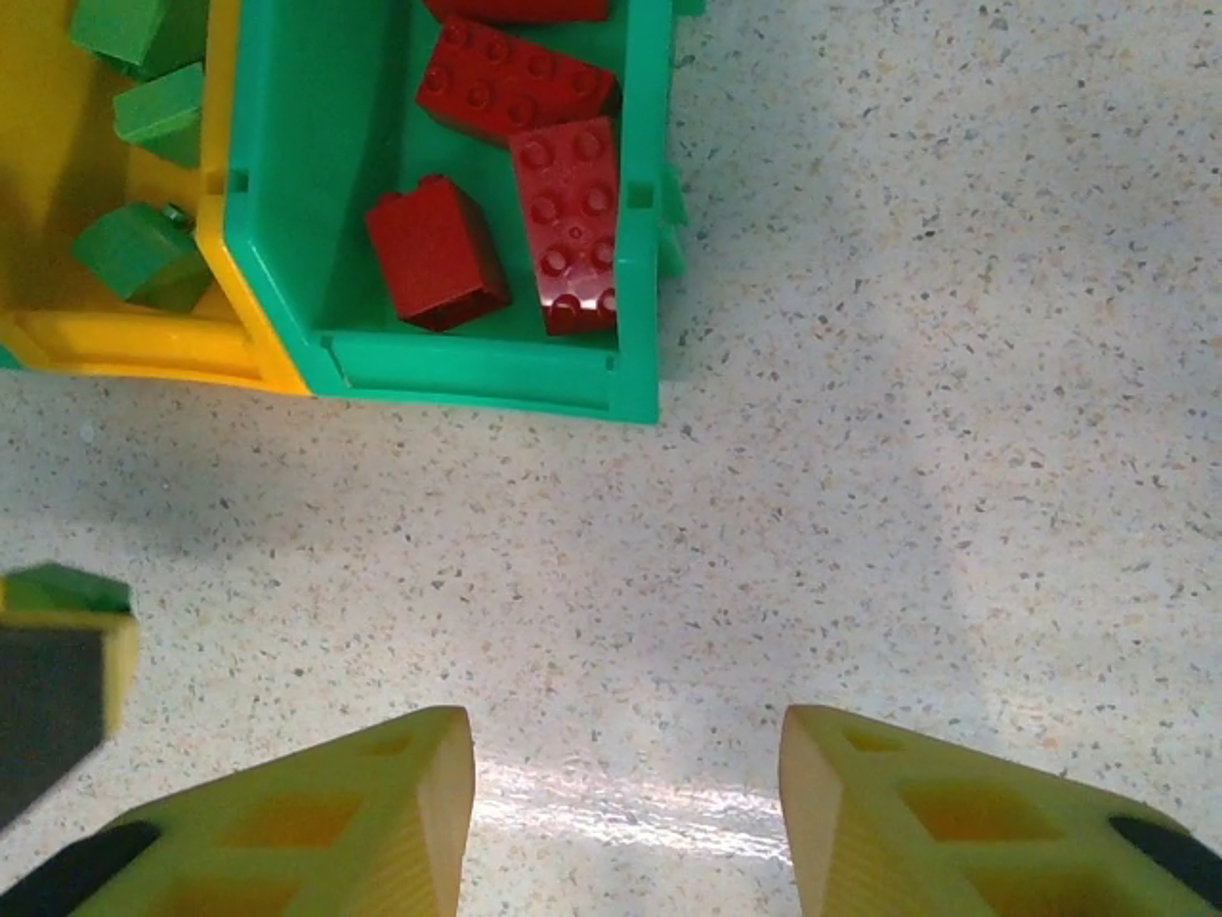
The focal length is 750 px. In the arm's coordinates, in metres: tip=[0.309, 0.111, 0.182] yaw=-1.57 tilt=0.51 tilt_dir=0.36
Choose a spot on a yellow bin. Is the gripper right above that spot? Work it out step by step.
Yellow bin: at (65, 167)
Going straight down, the gripper lands at: (717, 570)
Offset right in the image: about -0.236 m
Offset up in the image: about 0.150 m
Image right, in the arm's axes = (cos(yaw), sin(yaw)) = (cos(-1.57), sin(-1.57)) = (0.001, -1.000)
Image up, in the arm's axes = (-sin(yaw), cos(yaw)) = (1.000, 0.001)
Move = offset right * image right + offset up * image up = -0.236 * (0.001, -1.000) + 0.150 * (1.000, 0.001) = (0.150, 0.236) m
Goal = tip + move = (0.309, 0.111) + (0.150, 0.236) = (0.459, 0.347) m
Length of the move = sqrt(0.150^2 + 0.236^2) = 0.280 m
Lined up (within 0.02 m)? 0.280 >= 0.02, so no
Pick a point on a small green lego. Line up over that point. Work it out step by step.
Small green lego: at (142, 253)
Going straight down, the gripper lands at: (717, 570)
Offset right in the image: about -0.203 m
Offset up in the image: about 0.116 m
Image right, in the arm's axes = (cos(yaw), sin(yaw)) = (cos(-1.57), sin(-1.57)) = (0.001, -1.000)
Image up, in the arm's axes = (-sin(yaw), cos(yaw)) = (1.000, 0.001)
Move = offset right * image right + offset up * image up = -0.203 * (0.001, -1.000) + 0.116 * (1.000, 0.001) = (0.116, 0.203) m
Goal = tip + move = (0.309, 0.111) + (0.116, 0.203) = (0.425, 0.314) m
Length of the move = sqrt(0.116^2 + 0.203^2) = 0.234 m
Already lined up (within 0.02 m)? 0.234 >= 0.02, so no
